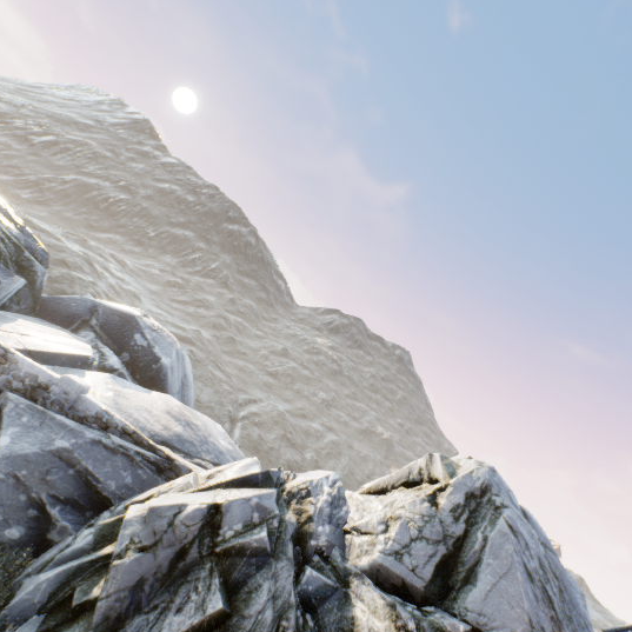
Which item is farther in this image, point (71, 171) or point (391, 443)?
point (71, 171)

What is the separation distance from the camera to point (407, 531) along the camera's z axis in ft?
23.7

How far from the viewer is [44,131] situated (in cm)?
7908

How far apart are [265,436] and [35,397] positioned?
29961 millimetres

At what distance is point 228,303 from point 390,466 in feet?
141

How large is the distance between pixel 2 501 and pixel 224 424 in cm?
2745

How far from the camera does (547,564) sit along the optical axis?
750 centimetres

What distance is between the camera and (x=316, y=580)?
697cm

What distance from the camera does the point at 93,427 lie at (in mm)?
10883

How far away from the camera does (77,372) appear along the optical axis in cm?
1459

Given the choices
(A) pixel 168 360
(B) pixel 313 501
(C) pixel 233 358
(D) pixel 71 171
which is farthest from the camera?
(D) pixel 71 171

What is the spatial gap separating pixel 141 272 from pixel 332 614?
210ft

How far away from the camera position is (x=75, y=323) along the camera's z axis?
20.0 m

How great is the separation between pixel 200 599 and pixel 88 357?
39.4 feet

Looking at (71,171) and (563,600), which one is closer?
(563,600)

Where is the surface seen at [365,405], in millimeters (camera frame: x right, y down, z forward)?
(10454, 18738, 77716)

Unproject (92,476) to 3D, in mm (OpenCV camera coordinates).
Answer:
(-5574, 4031, 9688)

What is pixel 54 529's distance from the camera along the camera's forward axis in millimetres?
8936

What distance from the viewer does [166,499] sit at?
27.0 ft

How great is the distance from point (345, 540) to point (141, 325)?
55.8 ft

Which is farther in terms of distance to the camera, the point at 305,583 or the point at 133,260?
the point at 133,260

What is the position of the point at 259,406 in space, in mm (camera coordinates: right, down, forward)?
(-6533, 10759, 44636)

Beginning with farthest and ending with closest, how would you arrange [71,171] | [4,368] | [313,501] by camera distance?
[71,171] > [4,368] > [313,501]
